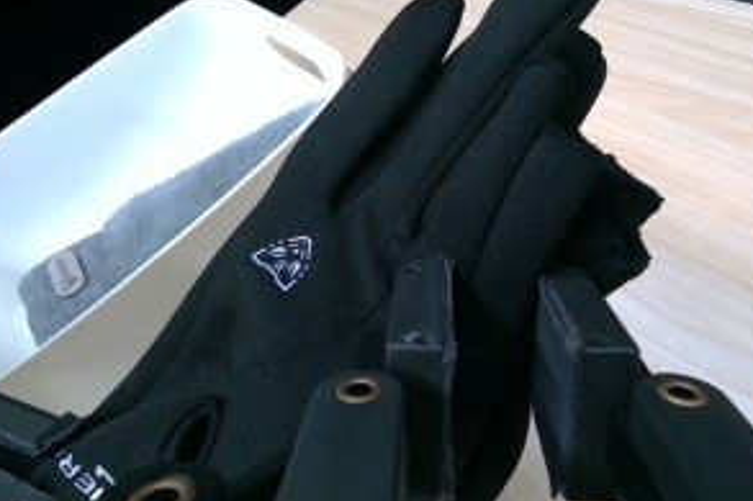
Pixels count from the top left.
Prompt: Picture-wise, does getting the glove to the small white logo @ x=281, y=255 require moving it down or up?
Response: down

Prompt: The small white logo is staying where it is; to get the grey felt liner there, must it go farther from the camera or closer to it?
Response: closer

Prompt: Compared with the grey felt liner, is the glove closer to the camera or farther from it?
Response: closer

